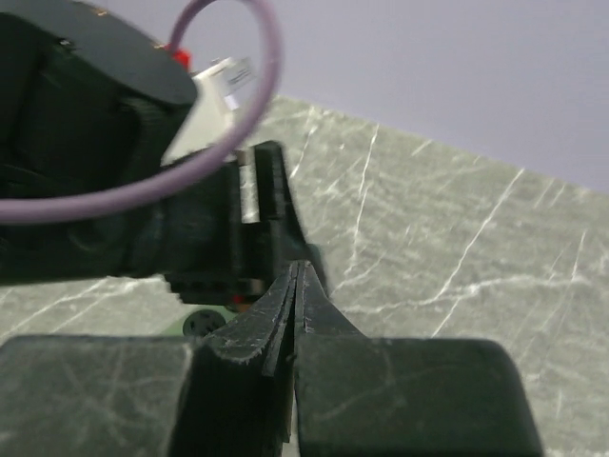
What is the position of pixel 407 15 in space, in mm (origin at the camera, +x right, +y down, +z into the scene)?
(135, -295, 519)

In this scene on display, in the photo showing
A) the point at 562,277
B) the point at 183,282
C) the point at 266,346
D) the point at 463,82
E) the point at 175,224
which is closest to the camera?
the point at 266,346

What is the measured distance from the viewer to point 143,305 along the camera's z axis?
1.267 feet

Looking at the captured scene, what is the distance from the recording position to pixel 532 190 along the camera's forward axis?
55.3cm

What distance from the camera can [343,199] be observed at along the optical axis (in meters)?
0.512

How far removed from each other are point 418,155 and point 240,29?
14.76 inches

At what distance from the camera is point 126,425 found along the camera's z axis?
30mm

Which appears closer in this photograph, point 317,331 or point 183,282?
point 317,331

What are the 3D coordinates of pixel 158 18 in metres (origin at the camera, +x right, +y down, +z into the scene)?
(-0.291, -0.396, 0.706)

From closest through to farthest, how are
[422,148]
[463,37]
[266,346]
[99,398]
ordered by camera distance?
1. [99,398]
2. [266,346]
3. [463,37]
4. [422,148]

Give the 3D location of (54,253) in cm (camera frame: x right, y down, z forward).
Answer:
(-10.6, 1.1, 15.3)

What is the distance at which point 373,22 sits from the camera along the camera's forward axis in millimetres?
544

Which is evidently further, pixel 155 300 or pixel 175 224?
pixel 155 300

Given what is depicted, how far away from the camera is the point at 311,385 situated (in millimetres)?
31

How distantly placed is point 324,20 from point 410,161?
25.5 cm

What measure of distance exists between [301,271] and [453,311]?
1.068ft

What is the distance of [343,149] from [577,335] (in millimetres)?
386

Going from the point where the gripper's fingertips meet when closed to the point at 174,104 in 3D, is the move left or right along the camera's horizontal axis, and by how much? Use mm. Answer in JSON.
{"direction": "left", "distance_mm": 42}

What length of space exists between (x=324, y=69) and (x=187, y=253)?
51.1 centimetres

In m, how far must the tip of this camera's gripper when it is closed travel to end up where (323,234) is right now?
0.319

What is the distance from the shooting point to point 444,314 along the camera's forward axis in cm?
40.3

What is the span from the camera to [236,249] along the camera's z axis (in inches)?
8.52

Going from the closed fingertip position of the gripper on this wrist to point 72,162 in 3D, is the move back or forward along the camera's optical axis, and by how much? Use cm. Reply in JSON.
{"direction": "back", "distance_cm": 2.0}

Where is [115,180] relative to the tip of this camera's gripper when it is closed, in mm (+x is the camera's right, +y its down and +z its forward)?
(-68, -36, -9)

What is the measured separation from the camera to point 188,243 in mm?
203

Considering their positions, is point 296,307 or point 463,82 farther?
point 463,82

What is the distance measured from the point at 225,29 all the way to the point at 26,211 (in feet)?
2.068
